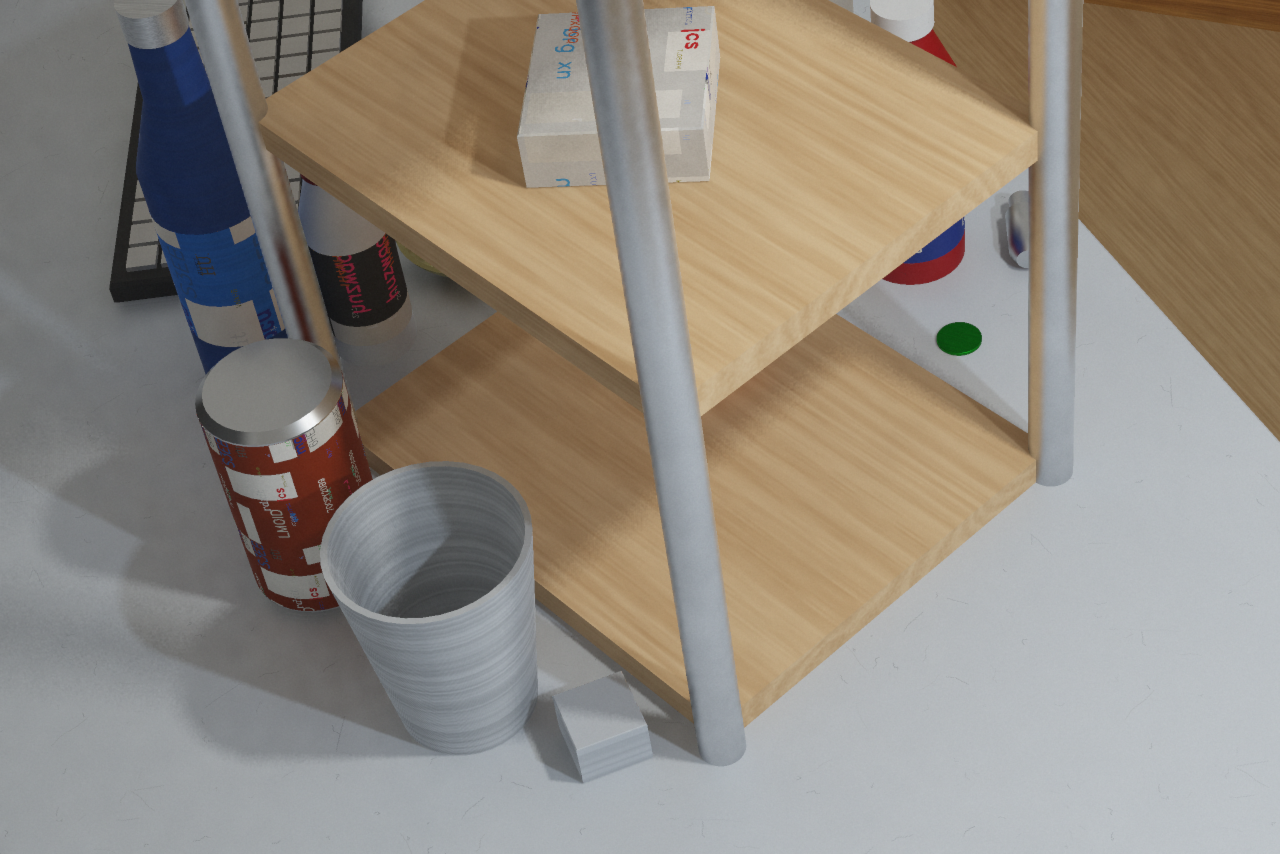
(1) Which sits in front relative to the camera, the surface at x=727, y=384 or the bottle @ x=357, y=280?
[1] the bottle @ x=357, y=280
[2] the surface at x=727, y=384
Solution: 2
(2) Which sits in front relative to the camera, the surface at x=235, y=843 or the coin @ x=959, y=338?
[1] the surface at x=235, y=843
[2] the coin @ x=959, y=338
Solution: 1
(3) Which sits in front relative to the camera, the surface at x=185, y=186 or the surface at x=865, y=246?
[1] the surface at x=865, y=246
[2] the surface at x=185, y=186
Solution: 1
